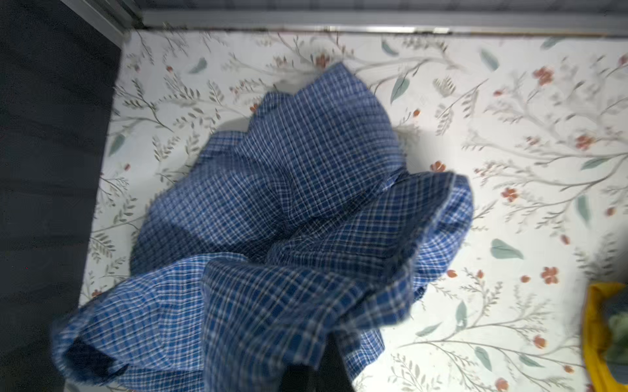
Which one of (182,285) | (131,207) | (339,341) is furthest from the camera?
(131,207)

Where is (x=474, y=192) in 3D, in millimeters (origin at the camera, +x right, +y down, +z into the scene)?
(167, -3, 229)

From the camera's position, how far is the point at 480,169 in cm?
23.1

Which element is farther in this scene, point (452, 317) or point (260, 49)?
point (260, 49)

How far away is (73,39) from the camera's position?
0.27m

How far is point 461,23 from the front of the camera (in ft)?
0.85

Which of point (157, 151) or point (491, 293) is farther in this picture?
point (157, 151)

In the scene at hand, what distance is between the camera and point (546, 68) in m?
0.23

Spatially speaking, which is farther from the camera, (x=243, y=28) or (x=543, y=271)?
(x=243, y=28)

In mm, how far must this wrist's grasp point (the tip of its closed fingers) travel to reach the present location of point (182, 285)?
138

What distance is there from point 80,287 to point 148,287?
20.7 cm

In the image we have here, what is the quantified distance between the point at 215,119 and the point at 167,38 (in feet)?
0.40

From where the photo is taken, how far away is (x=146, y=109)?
270 millimetres

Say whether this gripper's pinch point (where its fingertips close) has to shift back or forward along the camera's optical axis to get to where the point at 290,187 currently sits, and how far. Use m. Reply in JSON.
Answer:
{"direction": "forward", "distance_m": 0.110}

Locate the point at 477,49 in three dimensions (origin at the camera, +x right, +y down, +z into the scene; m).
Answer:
(0.180, -0.151, 0.242)

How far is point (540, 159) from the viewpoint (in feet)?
0.74

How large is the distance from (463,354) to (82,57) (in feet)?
1.76

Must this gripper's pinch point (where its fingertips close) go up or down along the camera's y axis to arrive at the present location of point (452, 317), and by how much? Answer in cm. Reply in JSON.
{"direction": "down", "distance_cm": 6.3}

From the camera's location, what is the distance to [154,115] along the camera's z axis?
0.27 m

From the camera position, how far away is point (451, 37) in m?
0.25

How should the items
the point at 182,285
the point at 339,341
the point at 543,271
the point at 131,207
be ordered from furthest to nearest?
the point at 131,207, the point at 543,271, the point at 182,285, the point at 339,341

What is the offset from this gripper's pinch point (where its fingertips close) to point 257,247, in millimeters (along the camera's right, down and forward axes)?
(-50, -7, 105)

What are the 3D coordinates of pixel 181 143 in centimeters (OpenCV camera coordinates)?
(-15.8, -5.8, 26.2)

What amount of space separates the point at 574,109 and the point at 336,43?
259mm

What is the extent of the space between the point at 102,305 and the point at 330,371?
0.20m

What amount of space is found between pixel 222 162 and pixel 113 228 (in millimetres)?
170

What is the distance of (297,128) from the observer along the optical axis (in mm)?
205
